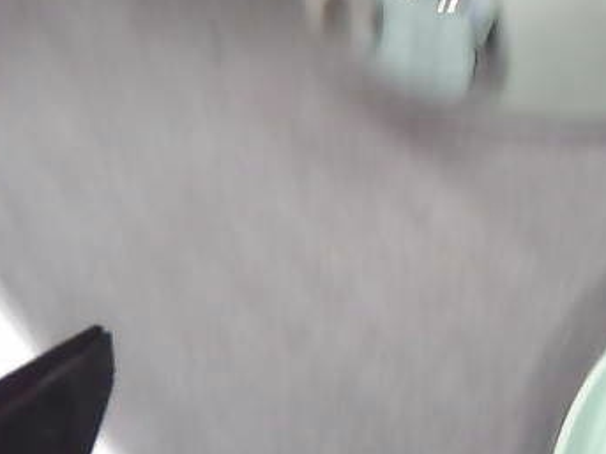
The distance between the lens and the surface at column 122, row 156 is 16 inches.
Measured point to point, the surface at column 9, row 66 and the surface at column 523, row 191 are 11 inches apart.
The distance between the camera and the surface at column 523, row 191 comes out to 14 inches.
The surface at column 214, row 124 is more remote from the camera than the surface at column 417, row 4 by 5 inches.
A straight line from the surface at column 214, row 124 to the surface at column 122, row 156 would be 2 inches long.
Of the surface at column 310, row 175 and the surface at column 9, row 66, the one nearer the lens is the surface at column 310, row 175.
